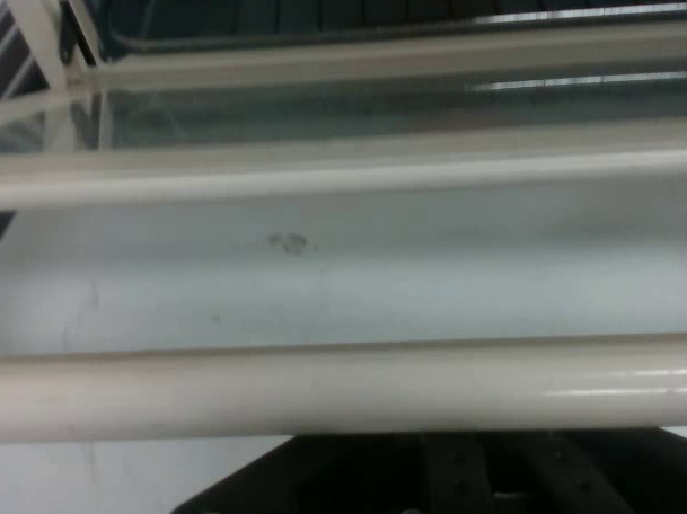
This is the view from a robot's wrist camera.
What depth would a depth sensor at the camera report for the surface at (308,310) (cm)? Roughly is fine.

About 30 centimetres.

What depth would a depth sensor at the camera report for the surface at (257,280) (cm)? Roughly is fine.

About 31 centimetres.

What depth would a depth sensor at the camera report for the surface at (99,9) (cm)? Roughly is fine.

About 37 centimetres.

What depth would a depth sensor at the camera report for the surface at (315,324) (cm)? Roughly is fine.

About 30 centimetres.

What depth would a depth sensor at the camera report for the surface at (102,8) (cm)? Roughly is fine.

About 37 centimetres.

